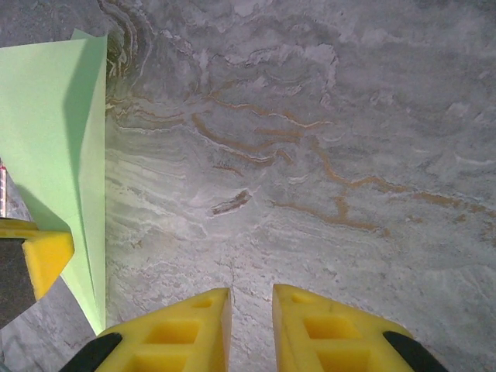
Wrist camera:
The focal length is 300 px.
wrist image vertical delta from the gripper's centerline to the paper at (x=52, y=81):
0.05 metres up
axial distance tip to the paper at (x=52, y=81):
0.14 metres
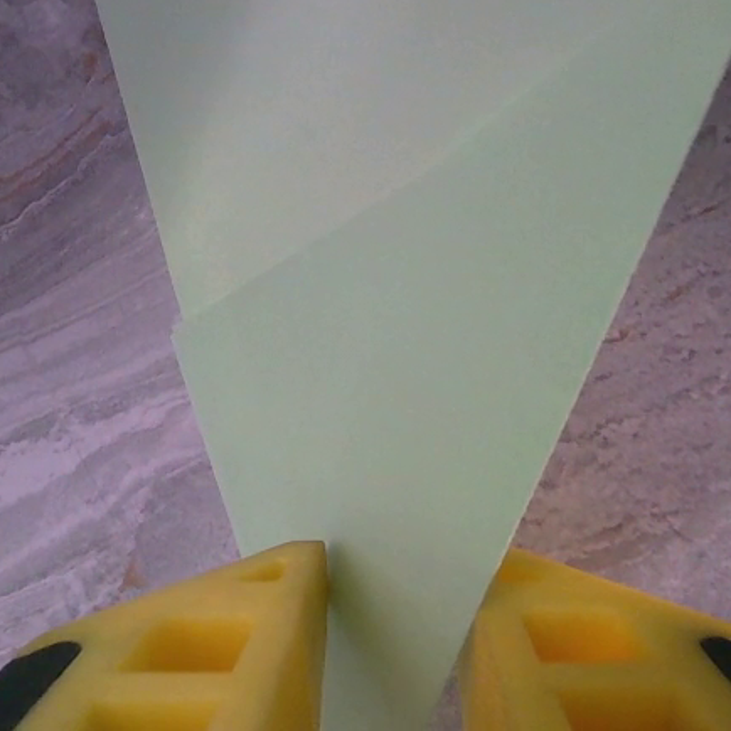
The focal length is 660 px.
wrist image vertical delta from the gripper's centerline to the green paper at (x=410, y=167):
0.05 metres up
axial distance tip to the green paper:
0.04 metres
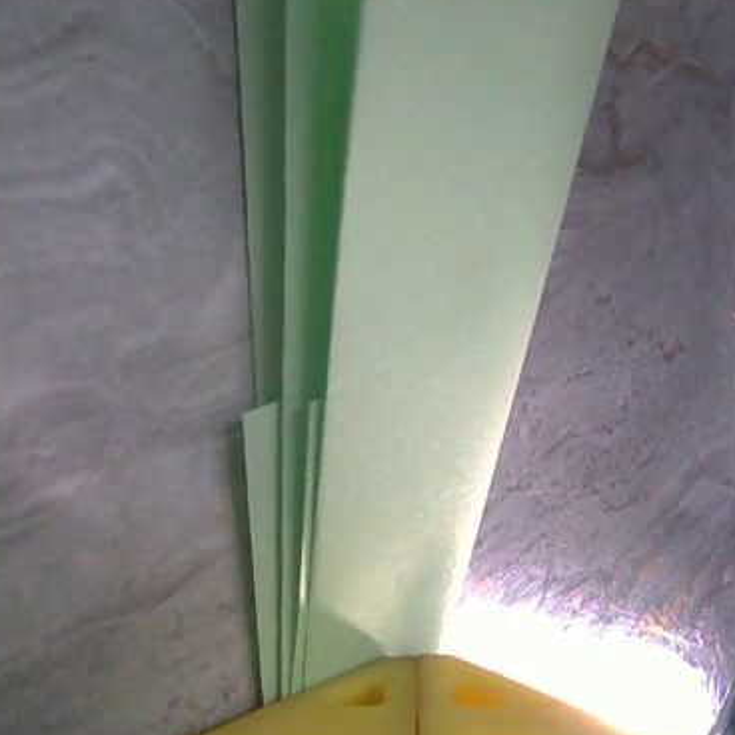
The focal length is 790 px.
wrist image vertical delta from the gripper's centerline to the green paper at (x=486, y=20):
0.07 metres up
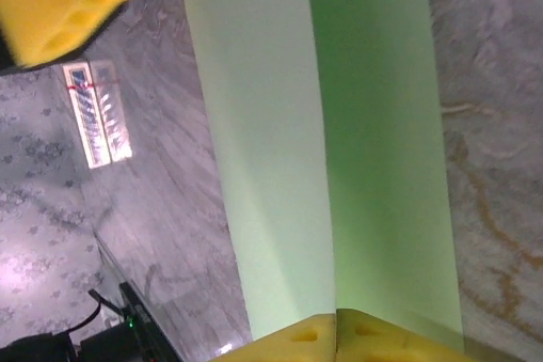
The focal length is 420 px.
wrist image vertical delta from the gripper's centerline to the green sheet at (x=313, y=41):
0.06 metres up
